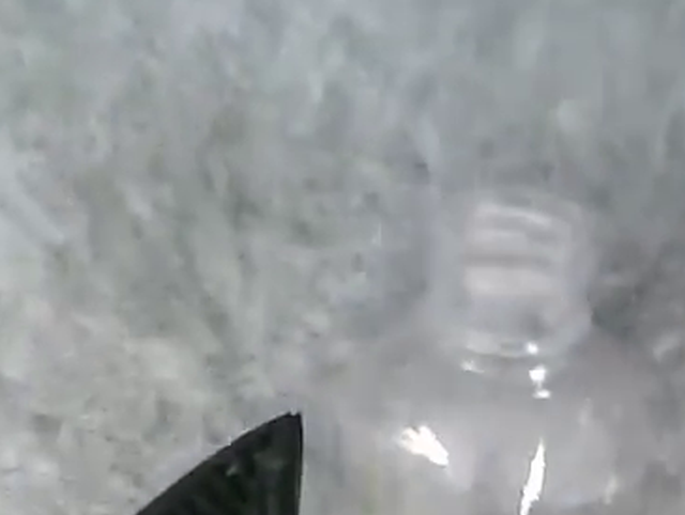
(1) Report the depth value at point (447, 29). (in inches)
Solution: 4.2
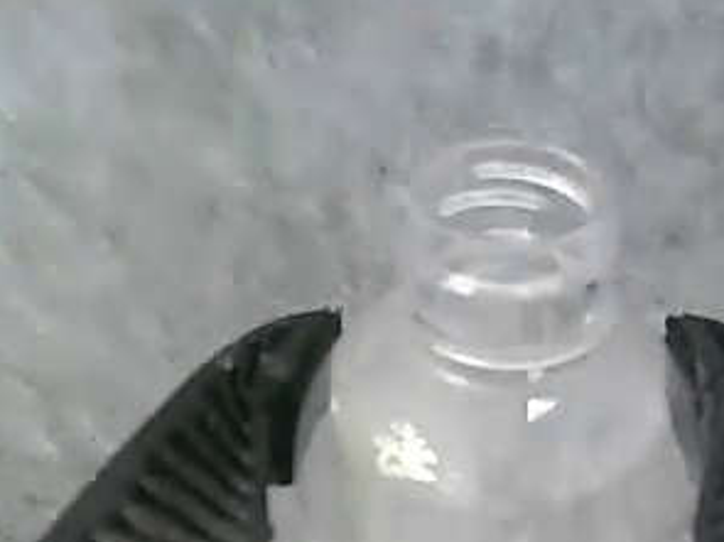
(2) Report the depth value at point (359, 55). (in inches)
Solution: 9.0
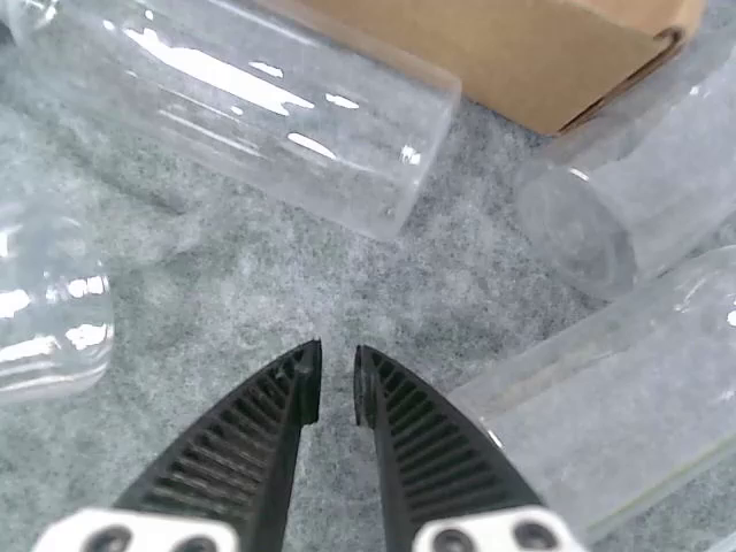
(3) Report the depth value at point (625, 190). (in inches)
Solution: 5.9
